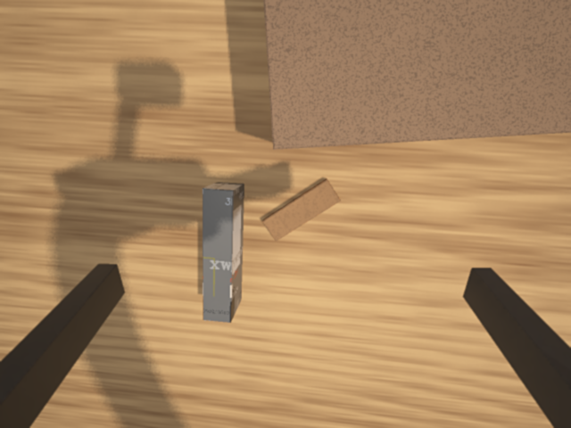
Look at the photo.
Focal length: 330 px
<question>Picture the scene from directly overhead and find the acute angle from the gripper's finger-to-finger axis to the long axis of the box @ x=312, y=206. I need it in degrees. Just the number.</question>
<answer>34</answer>
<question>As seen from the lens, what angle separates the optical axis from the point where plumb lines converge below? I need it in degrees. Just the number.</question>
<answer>13</answer>
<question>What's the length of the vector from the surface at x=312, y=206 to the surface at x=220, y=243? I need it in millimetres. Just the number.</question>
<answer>75</answer>
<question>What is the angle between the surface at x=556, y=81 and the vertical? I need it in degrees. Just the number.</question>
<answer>90</answer>
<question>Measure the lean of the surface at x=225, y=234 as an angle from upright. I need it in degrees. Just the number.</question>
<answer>90</answer>
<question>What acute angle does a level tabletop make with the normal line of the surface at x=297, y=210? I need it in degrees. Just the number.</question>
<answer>90</answer>
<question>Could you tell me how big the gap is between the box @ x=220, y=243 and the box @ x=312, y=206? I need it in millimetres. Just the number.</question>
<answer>16</answer>
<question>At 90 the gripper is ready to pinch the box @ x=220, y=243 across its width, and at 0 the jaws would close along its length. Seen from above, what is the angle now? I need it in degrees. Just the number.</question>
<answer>87</answer>
